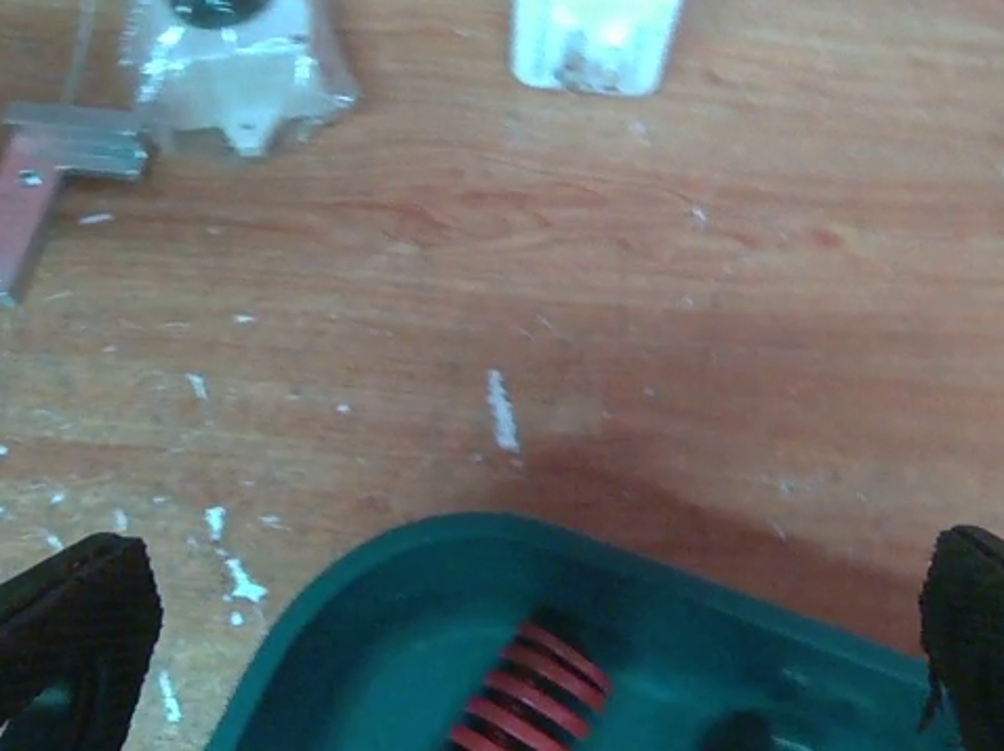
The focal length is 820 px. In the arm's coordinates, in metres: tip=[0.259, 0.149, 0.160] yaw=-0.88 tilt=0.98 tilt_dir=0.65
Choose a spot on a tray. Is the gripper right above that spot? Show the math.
Tray: pixel (358, 682)
Where the gripper would land: (514, 659)
Offset right in the picture: about -0.040 m
Offset up in the picture: about -0.005 m
Picture right, in the arm's axes = (cos(yaw), sin(yaw)) = (cos(-0.88), sin(-0.88)) = (0.637, -0.771)
Picture up, in the arm's axes = (-sin(yaw), cos(yaw)) = (0.771, 0.637)
Move = offset right * picture right + offset up * picture up = -0.040 * (0.637, -0.771) + (-0.005) * (0.771, 0.637) = (-0.029, 0.028) m
New position = tip + move = (0.259, 0.149) + (-0.029, 0.028) = (0.230, 0.177) m
Distance to move = sqrt((-0.029)^2 + 0.028^2) = 0.040 m
Lined up (within 0.02 m)? 0.040 >= 0.02, so no
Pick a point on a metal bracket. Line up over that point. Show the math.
Metal bracket: pixel (64, 139)
Where the gripper would land: (514, 659)
Offset right in the picture: about -0.158 m
Offset up in the picture: about 0.163 m
Picture right, in the arm's axes = (cos(yaw), sin(yaw)) = (cos(-0.88), sin(-0.88)) = (0.637, -0.771)
Picture up, in the arm's axes = (-sin(yaw), cos(yaw)) = (0.771, 0.637)
Move = offset right * picture right + offset up * picture up = -0.158 * (0.637, -0.771) + 0.163 * (0.771, 0.637) = (0.025, 0.226) m
New position = tip + move = (0.259, 0.149) + (0.025, 0.226) = (0.284, 0.375) m
Distance to move = sqrt(0.025^2 + 0.226^2) = 0.227 m
Lined up before the move (within 0.02 m)? 0.227 >= 0.02, so no
